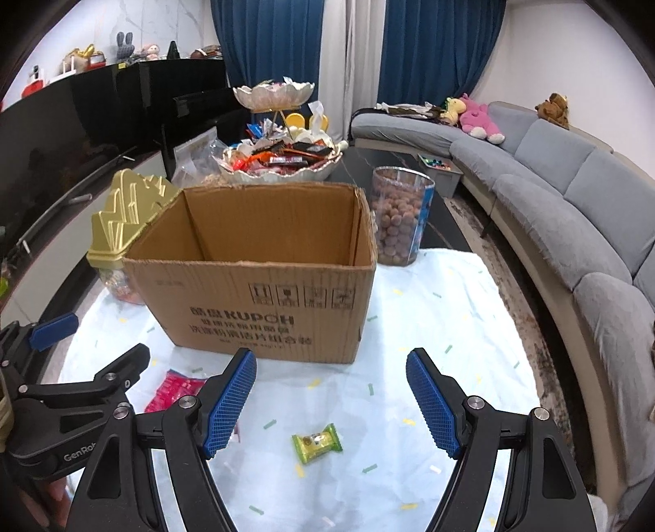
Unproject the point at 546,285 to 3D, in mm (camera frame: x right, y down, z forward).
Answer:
(826, 14, 706)

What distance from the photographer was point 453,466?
189 mm

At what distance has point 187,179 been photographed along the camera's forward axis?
0.473 meters

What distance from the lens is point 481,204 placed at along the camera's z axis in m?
1.234

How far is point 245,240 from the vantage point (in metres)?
0.336

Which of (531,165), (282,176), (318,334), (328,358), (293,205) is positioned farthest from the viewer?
(531,165)

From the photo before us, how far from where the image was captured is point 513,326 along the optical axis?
0.324m

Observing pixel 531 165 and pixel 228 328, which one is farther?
pixel 531 165

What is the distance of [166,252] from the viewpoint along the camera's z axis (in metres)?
0.258

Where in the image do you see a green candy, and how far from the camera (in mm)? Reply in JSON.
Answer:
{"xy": [316, 442], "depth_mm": 207}

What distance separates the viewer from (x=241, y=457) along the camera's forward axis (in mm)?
198

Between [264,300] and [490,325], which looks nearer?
[264,300]

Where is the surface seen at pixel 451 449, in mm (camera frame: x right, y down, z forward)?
(40, 56, 63)

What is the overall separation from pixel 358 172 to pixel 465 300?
543 mm

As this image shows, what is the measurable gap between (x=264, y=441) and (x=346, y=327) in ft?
0.483

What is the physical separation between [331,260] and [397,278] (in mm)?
113

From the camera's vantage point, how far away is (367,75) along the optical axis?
1869mm

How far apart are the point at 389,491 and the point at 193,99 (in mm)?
2080
